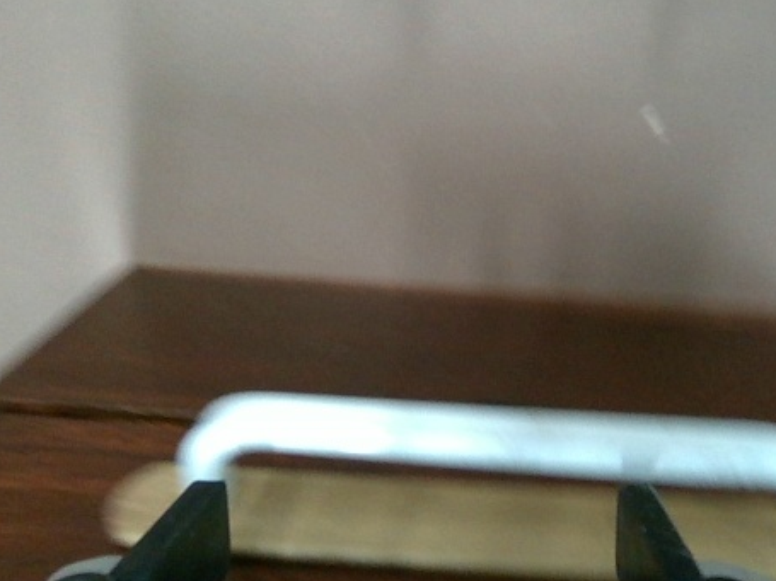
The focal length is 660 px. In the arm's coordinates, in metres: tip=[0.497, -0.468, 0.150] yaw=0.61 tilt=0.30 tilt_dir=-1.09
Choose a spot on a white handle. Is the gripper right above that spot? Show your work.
White handle: at (510, 437)
Where the gripper would land: (454, 270)
Error right in the picture: about 0.021 m
Error up in the picture: about 0.022 m, ignoring height (the point only appears below the landing spot because of the viewpoint)
Picture right, in the arm's axes = (cos(yaw), sin(yaw)) = (cos(0.61), sin(0.61)) = (0.820, 0.573)
Picture up, in the arm's axes = (-sin(yaw), cos(yaw)) = (-0.573, 0.820)
Move = error right * picture right + error up * picture up = 0.021 * (0.820, 0.573) + 0.022 * (-0.573, 0.820) = (0.005, 0.030) m
New position = tip + move = (0.497, -0.468) + (0.005, 0.030) = (0.502, -0.438) m
Distance to move = sqrt(0.005^2 + 0.030^2) = 0.030 m
Lined up (within 0.02 m)? 0.030 >= 0.02, so no
